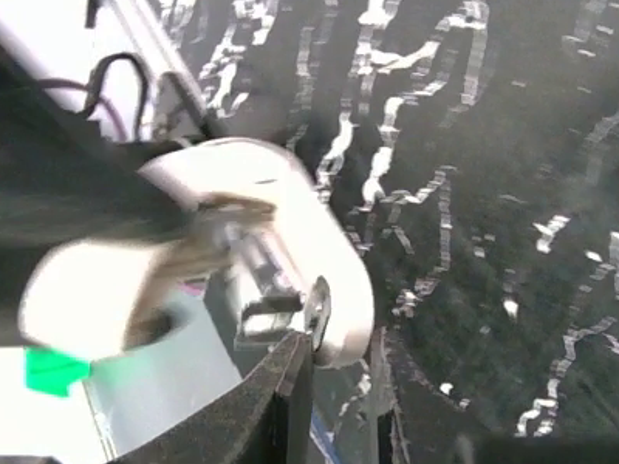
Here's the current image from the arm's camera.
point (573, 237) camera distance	22.0 centimetres
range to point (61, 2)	68.4 centimetres
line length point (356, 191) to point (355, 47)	6.8 centimetres
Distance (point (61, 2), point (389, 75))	49.5 centimetres
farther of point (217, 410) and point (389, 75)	point (389, 75)
